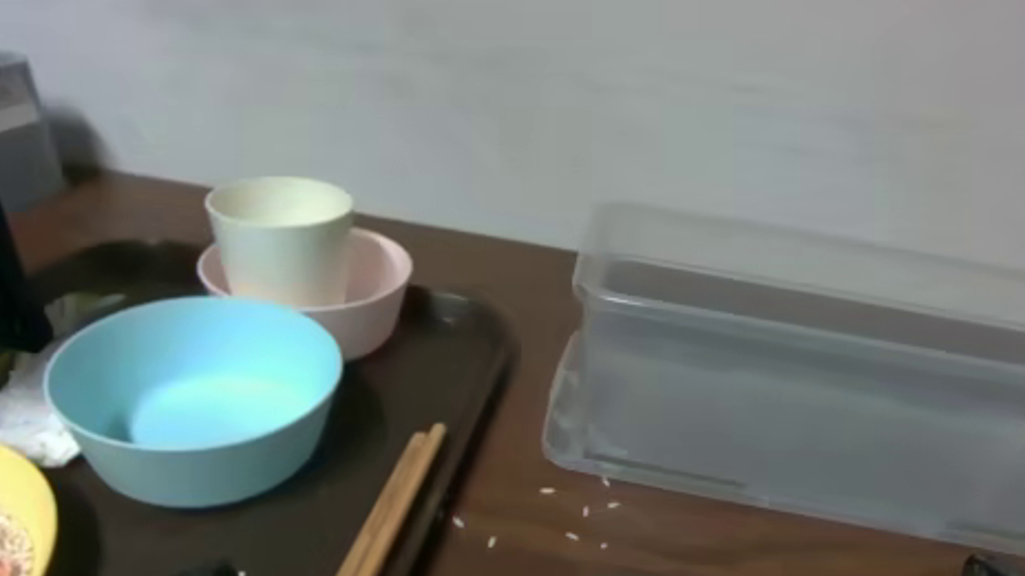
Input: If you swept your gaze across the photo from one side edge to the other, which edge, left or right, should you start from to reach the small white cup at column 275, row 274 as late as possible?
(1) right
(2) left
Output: 1
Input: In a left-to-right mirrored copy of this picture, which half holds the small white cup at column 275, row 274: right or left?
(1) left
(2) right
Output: 2
